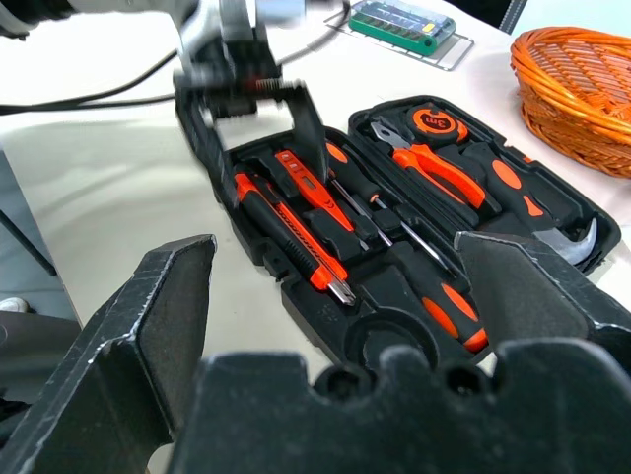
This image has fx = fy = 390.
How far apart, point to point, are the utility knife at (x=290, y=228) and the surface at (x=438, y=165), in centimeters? 15.6 cm
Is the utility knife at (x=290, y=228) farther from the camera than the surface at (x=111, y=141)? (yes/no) no
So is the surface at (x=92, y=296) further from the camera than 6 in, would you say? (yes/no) yes
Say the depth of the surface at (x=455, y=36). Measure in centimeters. 63.0 cm
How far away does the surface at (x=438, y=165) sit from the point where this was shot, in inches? 13.8 in
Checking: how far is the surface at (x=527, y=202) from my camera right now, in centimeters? 33.0 cm
